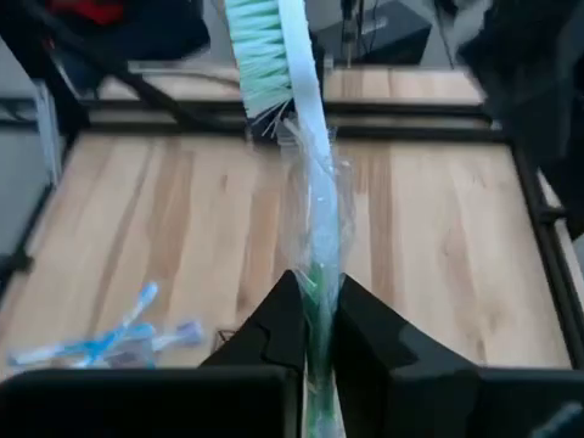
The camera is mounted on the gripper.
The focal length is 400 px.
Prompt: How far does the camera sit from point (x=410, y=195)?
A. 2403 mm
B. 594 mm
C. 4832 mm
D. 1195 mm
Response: B.

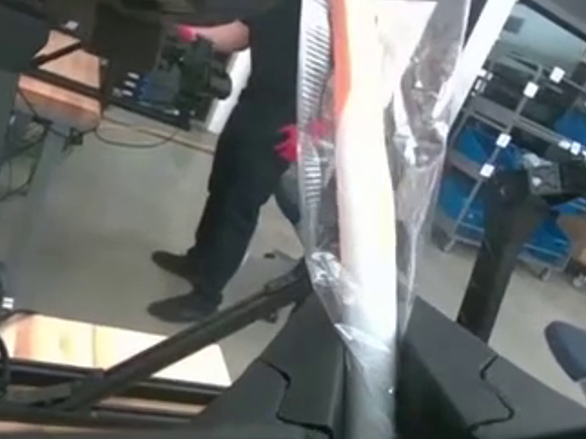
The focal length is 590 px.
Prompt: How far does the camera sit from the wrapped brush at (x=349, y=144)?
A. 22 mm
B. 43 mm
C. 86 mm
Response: C.

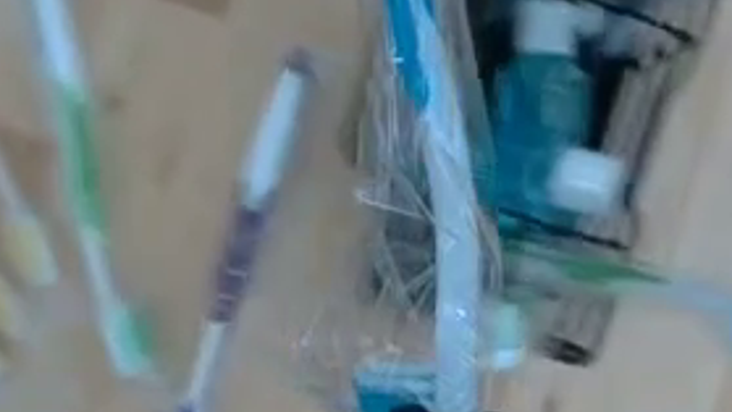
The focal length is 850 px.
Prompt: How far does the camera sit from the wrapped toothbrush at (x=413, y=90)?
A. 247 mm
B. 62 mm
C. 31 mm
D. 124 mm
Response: D.

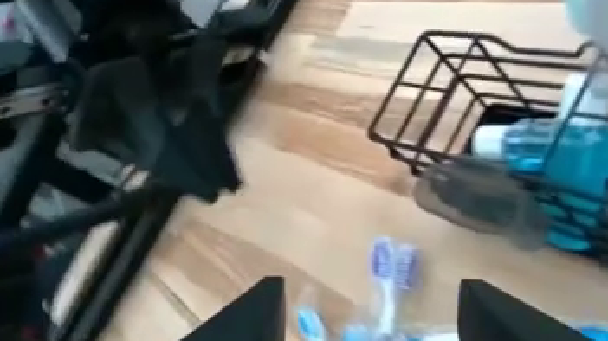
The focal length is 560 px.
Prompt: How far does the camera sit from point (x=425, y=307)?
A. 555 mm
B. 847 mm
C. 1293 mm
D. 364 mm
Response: D.

